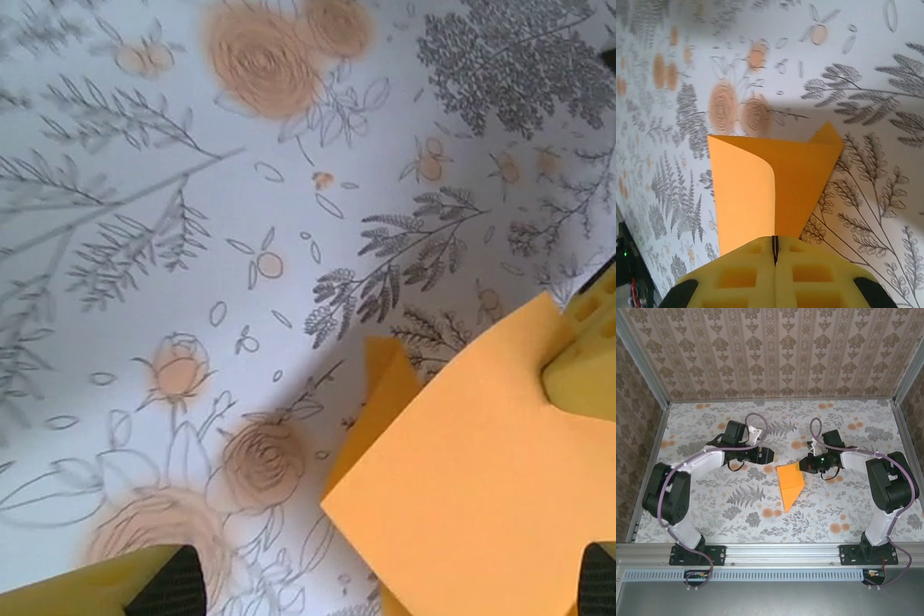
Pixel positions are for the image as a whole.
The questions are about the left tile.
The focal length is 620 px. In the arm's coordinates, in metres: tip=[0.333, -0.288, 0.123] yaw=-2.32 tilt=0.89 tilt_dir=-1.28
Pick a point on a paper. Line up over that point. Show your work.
Paper: pixel (502, 503)
Where the gripper would land: (203, 553)
Error right in the picture ≈ 0.085 m
Error up in the picture ≈ 0.013 m
Picture right, in the arm's axes = (cos(yaw), sin(yaw)) = (cos(-2.32), sin(-2.32)) = (-0.681, -0.732)
Picture up, in the arm's axes = (-sin(yaw), cos(yaw)) = (0.732, -0.681)
Move = error right × picture right + error up × picture up = 0.085 × (-0.681, -0.732) + 0.013 × (0.732, -0.681) = (-0.048, -0.071) m
Goal = tip + move = (0.333, -0.288) + (-0.048, -0.071) = (0.285, -0.359) m
Distance to move = √((-0.048)² + (-0.071)²) = 0.086 m
Lined up before the move (within 0.02 m)? 0.086 ≥ 0.02, so no
